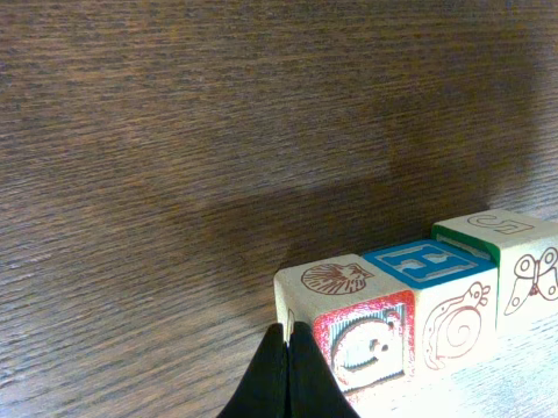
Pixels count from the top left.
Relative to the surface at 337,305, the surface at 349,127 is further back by 23 millimetres.
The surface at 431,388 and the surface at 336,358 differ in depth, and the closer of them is the surface at 336,358.
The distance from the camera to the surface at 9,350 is 99 millimetres.
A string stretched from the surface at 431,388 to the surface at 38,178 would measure 157 millimetres.
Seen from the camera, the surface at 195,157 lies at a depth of 105 millimetres.
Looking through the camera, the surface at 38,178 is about 94 millimetres away.
